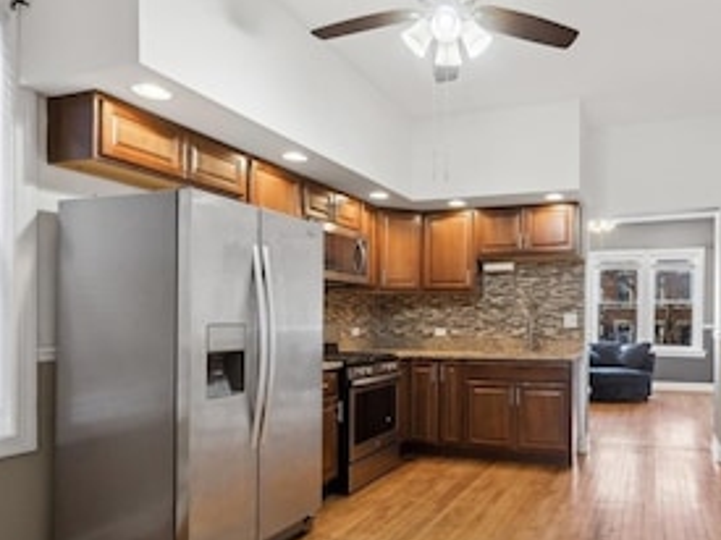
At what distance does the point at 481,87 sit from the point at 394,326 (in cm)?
237

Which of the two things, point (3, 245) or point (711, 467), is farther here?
point (711, 467)

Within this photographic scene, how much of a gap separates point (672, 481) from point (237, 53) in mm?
3843

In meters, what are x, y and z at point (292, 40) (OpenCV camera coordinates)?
(-0.30, -1.25, 3.52)

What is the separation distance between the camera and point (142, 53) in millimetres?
2620

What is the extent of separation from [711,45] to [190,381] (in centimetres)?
353

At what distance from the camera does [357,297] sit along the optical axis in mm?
5250

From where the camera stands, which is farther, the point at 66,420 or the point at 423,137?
the point at 423,137

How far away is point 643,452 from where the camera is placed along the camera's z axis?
4.63 m

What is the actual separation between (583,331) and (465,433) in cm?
140

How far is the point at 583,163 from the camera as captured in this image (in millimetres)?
4540

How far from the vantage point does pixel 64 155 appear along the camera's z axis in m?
3.00

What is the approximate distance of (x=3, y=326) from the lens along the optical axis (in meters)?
2.83

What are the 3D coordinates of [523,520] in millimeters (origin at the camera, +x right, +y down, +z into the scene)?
(980, 1469, 3133)

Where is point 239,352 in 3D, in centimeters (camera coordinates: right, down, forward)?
(-50, 40, 282)

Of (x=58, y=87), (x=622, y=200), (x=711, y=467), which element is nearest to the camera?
(x=58, y=87)

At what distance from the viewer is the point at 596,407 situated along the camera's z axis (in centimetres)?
746

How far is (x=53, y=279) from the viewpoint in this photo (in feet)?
9.75

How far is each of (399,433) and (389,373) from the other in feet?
1.86

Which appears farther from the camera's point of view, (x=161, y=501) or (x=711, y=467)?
(x=711, y=467)

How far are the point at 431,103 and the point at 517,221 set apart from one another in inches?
46.1

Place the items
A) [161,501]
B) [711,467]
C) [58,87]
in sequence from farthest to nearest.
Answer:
[711,467] > [58,87] > [161,501]

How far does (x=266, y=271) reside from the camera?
292cm
